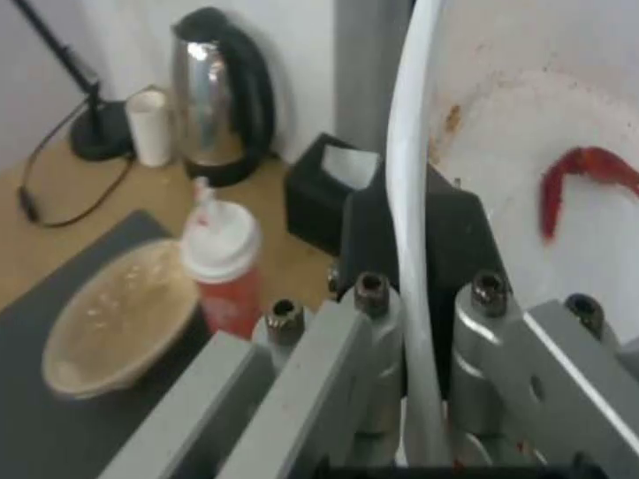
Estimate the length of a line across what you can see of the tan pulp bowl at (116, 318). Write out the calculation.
Actual span ≈ 13.4 cm
Edge pixels: (83, 285), (157, 359)
Apparent span = sqrt((157 - 83)^2 + (359 - 285)^2) = 105 px
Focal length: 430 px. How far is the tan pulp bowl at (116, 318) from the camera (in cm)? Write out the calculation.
Depth = focal length * actual span / apparent span = 430 * 13.4 / 105 = 54.9 cm
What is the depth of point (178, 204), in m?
0.79
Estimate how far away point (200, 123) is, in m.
0.77
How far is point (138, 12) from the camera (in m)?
1.01
